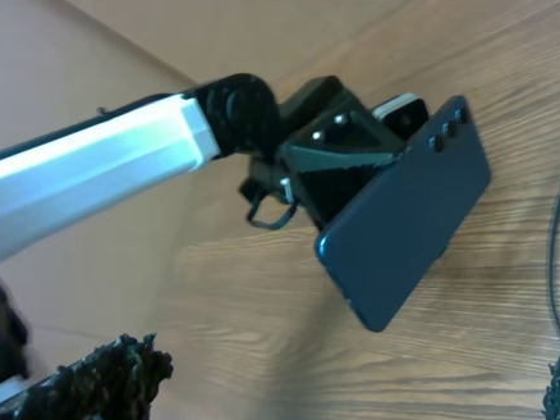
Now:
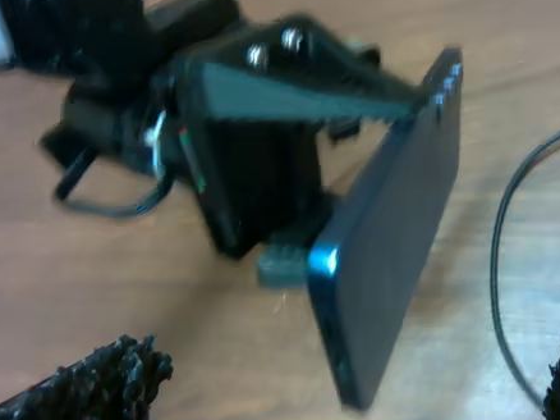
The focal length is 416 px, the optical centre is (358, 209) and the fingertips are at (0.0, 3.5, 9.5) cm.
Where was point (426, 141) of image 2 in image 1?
[427, 167]
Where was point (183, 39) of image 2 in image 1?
[306, 114]
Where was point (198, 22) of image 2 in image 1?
[312, 102]
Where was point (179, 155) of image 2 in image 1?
[295, 187]
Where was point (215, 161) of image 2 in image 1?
[309, 194]
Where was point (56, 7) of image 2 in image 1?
[234, 123]
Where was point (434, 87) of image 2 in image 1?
[427, 134]
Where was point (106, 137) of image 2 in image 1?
[267, 183]
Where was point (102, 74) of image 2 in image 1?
[259, 151]
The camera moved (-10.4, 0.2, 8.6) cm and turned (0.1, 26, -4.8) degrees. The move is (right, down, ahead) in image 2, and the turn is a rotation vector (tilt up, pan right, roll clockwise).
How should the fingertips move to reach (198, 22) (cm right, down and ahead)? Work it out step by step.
In image 1: (312, 102)
Lens distortion: small
Corrected for the turn = (312, 102) rotated by (-0.1, -26, 4.8) degrees = (107, 72)
Shift in x = 107 - 198 = -91 px
Pixels from centre = 107 - 358 = -251 px
Depth = (focal length · move right - pixels from centre · move ahead) / shift = (416 · (-10.4) - (-251) · 8.6) / (-91) = (-4326.4 - (-2158.6)) / (-91) = -2167.8 / (-91) = 23.8 cm
Right of the camera = (x - centre x) · depth / focal length = (198 - 358) · 23.8 / 416 = -9.2 cm
Down from the camera = (y - centre y) · depth / focal length = (22 - 209) · 23.8 / 416 = -10.7 cm
From the fingertips = (right, down, depth) - fingertips = (-9.2, -10.7, 23.8) - (0.0, 3.5, 9.5) = (-9.2, -14.2, 14.3) cm
Between the fingers? no
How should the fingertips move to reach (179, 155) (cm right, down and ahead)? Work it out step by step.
In image 1: (295, 187)
Lens distortion: small
Corrected for the turn = (295, 187) rotated by (-0.1, -26, 4.8) degrees = (74, 168)
Shift in x = 74 - 179 = -105 px
Pixels from centre = 74 - 358 = -284 px
Depth = (focal length · move right - pixels from centre · move ahead) / shift = (416 · (-10.4) - (-284) · 8.6) / (-105) = (-4326.4 - (-2442.4)) / (-105) = -1884 / (-105) = 17.9 cm
Right of the camera = (x - centre x) · depth / focal length = (179 - 358) · 17.9 / 416 = -7.7 cm
Down from the camera = (y - centre y) · depth / focal length = (155 - 209) · 17.9 / 416 = -2.3 cm
From the fingertips = (right, down, depth) - fingertips = (-7.7, -2.3, 17.9) - (0.0, 3.5, 9.5) = (-7.7, -5.8, 8.4) cm
Between the fingers? no
